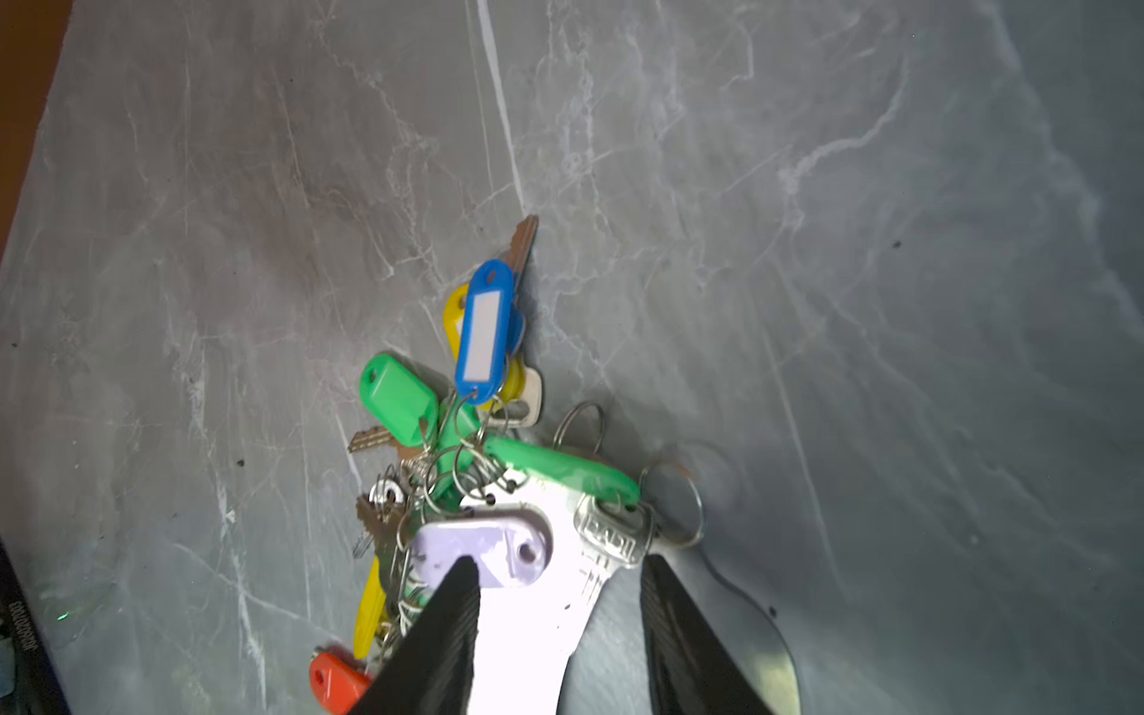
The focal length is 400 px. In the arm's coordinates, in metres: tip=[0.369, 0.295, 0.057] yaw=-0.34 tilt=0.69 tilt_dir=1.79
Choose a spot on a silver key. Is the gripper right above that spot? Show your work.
Silver key: pixel (614, 538)
Where the gripper would land: (593, 533)
Offset right in the image ~ 0.007 m
Offset up in the image ~ -0.001 m
Image right, in the arm's axes = (cos(yaw), sin(yaw)) = (cos(-0.34), sin(-0.34)) = (0.943, -0.333)
Image up, in the arm's axes = (-sin(yaw), cos(yaw)) = (0.333, 0.943)
Move = offset right * image right + offset up * image up = 0.007 * (0.943, -0.333) + (-0.001) * (0.333, 0.943) = (0.006, -0.003) m
Target = tip + move = (0.369, 0.295) + (0.006, -0.003) = (0.375, 0.292) m
Length of the move = sqrt(0.006**2 + (-0.003)**2) = 0.007 m
Lined up (within 0.02 m)? 0.007 < 0.02, so yes
